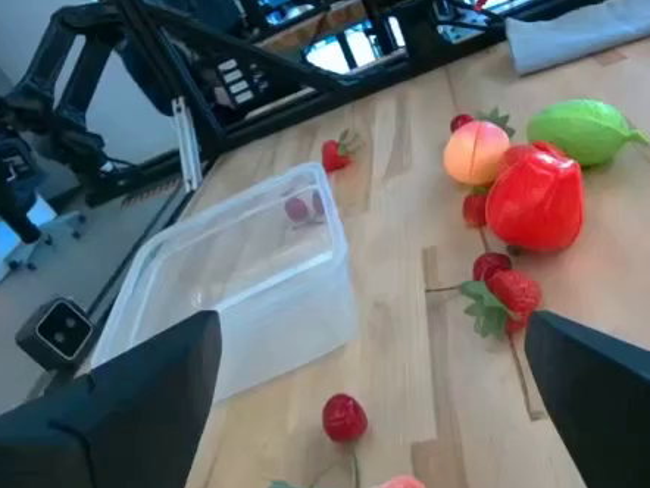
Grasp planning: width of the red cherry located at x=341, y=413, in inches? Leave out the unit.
0.9
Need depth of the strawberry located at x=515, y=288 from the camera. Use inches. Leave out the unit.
9.9
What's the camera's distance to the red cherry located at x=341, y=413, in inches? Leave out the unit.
9.5
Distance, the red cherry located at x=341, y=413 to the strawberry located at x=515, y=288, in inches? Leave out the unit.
4.4
